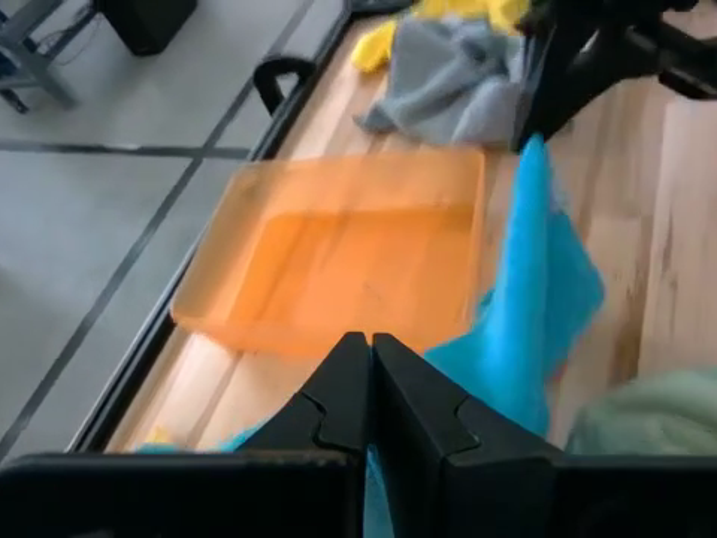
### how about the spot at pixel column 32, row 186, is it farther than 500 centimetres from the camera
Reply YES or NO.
NO

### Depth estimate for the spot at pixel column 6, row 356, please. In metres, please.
Somewhere near 1.986 metres.

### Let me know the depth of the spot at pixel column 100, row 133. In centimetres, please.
289.2 centimetres or so.

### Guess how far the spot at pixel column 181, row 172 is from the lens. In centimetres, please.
About 236.6 centimetres.

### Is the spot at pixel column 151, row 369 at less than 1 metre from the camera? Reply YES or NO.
YES

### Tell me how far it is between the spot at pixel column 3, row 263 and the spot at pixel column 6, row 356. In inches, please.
Estimated: 26.2 inches.

